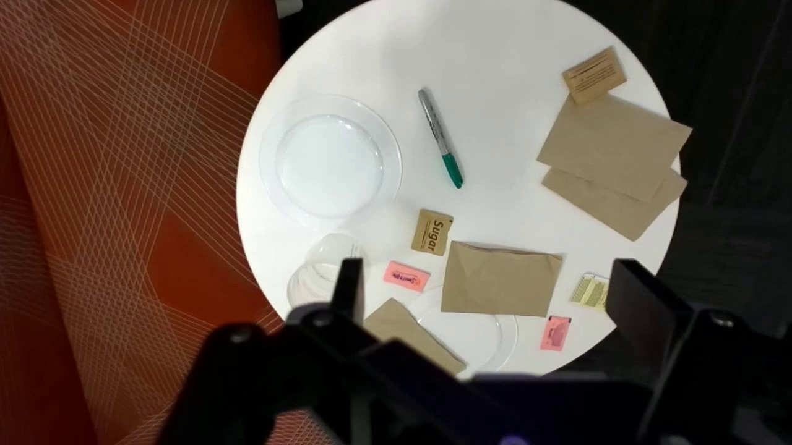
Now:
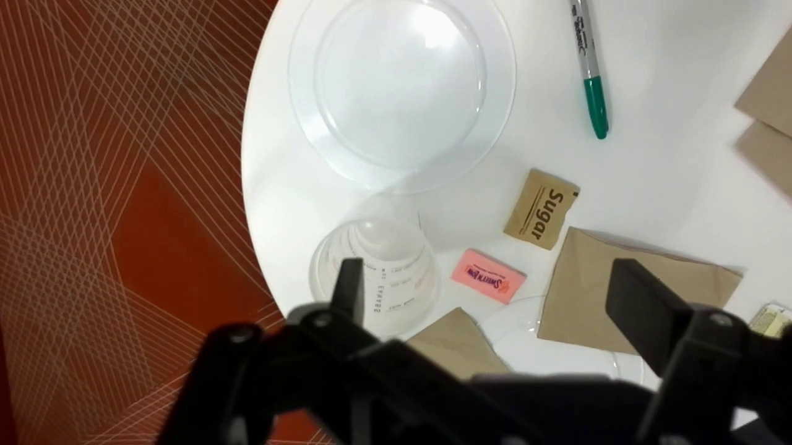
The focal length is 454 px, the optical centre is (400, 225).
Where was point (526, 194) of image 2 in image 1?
[420, 224]
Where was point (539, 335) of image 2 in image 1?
[443, 309]
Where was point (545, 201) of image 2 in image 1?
[432, 227]
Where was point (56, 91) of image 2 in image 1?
[91, 166]
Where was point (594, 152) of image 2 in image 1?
[458, 196]
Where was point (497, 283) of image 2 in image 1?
[413, 280]
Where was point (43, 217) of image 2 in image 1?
[93, 259]
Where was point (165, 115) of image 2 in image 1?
[175, 175]
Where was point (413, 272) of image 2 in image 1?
hidden
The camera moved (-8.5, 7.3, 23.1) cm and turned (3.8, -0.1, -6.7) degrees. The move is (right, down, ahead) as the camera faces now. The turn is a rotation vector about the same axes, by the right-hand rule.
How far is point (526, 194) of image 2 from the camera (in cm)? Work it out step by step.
Same point in image 1: (420, 224)
Lens distortion: small
Without the rotation = (420, 224) rotated by (-3.8, 0.1, 6.7) degrees = (419, 256)
Shift in x = 419 - 526 = -107 px
Pixels from centre = 419 - 400 = 19 px
Depth = (focal length * move right - pixels from centre * move ahead) / shift = (454 * (-8.5) - 19 * 23.1) / (-107) = (-3859 - 438.9) / (-107) = -4297.9 / (-107) = 40.2 cm
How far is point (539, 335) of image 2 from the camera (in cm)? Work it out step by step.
Same point in image 1: (443, 309)
Lens distortion: small
Without the rotation = (443, 309) rotated by (-3.8, 0.1, 6.7) degrees = (432, 345)
Shift in x = 432 - 539 = -107 px
Pixels from centre = 432 - 400 = 32 px
Depth = (focal length * move right - pixels from centre * move ahead) / shift = (454 * (-8.5) - 32 * 23.1) / (-107) = (-3859 - 739.2) / (-107) = -4598.2 / (-107) = 43.0 cm
